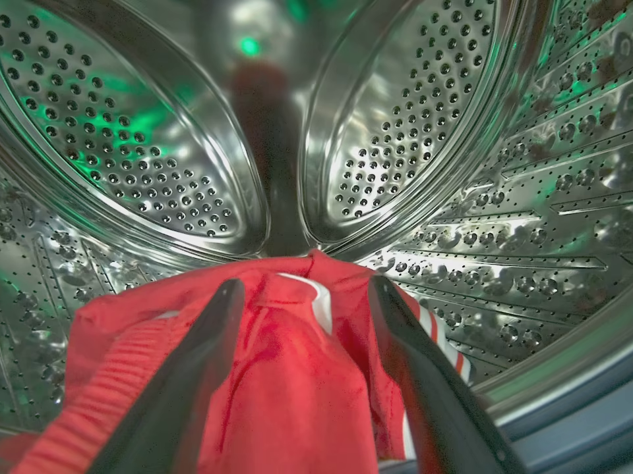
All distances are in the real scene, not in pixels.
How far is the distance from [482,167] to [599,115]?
4.53 inches

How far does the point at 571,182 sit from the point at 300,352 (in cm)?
27.3

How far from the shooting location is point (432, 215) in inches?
15.25

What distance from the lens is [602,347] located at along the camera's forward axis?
0.446 feet

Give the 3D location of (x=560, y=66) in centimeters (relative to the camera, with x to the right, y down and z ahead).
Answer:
(21.0, -14.7, 26.6)

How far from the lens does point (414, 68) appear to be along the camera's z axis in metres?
0.32

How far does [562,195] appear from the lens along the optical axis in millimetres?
265

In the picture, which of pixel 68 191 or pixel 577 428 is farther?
pixel 68 191

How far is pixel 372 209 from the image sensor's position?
0.41 m

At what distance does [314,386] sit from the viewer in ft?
0.37

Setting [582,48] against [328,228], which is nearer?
[582,48]

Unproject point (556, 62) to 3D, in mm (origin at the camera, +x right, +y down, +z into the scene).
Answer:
(210, -153, 270)

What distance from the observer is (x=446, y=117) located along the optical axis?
346 millimetres

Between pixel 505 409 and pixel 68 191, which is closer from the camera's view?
pixel 505 409

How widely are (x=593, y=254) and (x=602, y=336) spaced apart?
0.13m

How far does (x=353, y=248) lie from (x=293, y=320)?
0.31 metres

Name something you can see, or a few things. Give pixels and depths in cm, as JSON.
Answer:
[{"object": "red clothes", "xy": [283, 368], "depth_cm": 11.4}]

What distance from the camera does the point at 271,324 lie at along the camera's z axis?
0.397 ft
